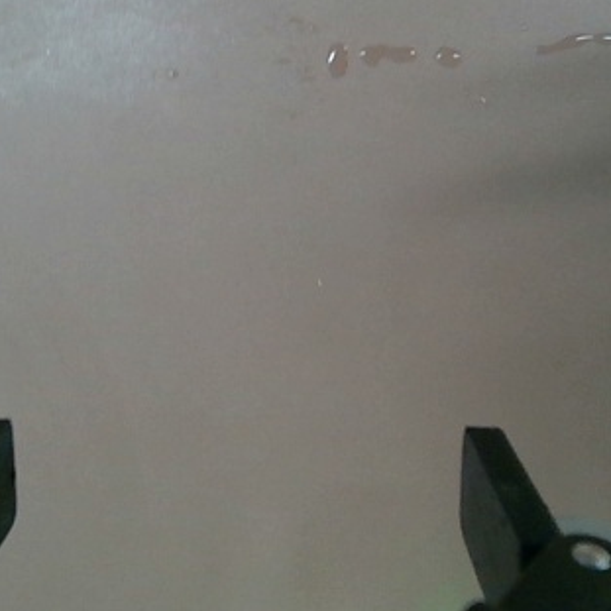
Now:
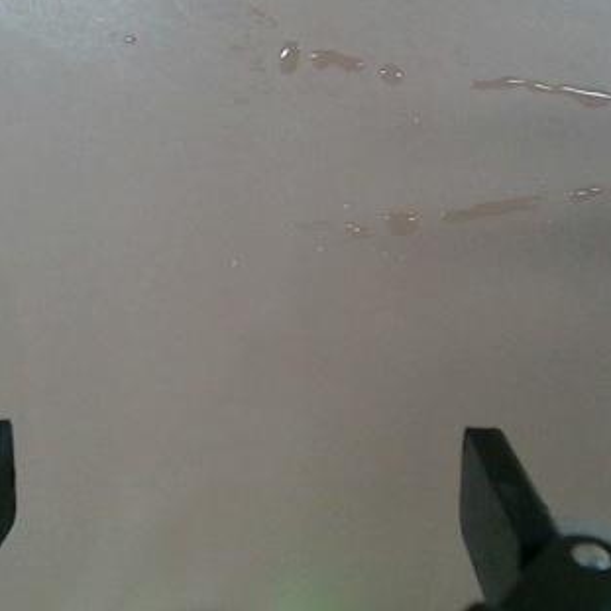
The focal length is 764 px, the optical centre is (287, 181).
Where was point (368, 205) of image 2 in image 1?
[448, 198]
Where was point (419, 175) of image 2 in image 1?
[497, 157]
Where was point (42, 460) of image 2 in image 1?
[163, 512]
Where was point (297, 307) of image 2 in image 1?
[393, 316]
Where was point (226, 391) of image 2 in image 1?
[336, 415]
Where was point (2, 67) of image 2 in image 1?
[51, 127]
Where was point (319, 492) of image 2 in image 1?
[451, 503]
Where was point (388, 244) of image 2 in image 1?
[477, 235]
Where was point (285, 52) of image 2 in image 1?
[332, 55]
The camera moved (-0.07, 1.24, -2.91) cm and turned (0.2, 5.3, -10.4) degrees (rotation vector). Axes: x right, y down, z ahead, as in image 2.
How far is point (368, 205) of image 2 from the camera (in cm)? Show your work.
In image 1: (448, 198)
Lens distortion: small
With the camera's turn undone = (448, 198) rotated by (-0.2, -5.3, 10.4) degrees = (370, 222)
Disparity in y = 222 − 205 = 17 px
Pixels from centre = 222 − 181 = 41 px
Depth = (focal length × move down − pixels from centre × move ahead) ÷ disparity = (764 × 1.24 − 41 × (-2.91)) ÷ 17 = (947.36 − (-119.31)) ÷ 17 = 1066.67 ÷ 17 = 62.7 cm
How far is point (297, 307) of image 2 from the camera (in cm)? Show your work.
In image 1: (393, 316)
Lens distortion: small
With the camera's turn undone = (393, 316) rotated by (-0.2, -5.3, 10.4) degrees = (296, 328)
Disparity in y = 328 − 307 = 21 px
Pixels from centre = 328 − 181 = 147 px
Depth = (focal length × move down − pixels from centre × move ahead) ÷ disparity = (764 × 1.24 − 147 × (-2.91)) ÷ 21 = (947.36 − (-427.77)) ÷ 21 = 1375.13 ÷ 21 = 65.5 cm
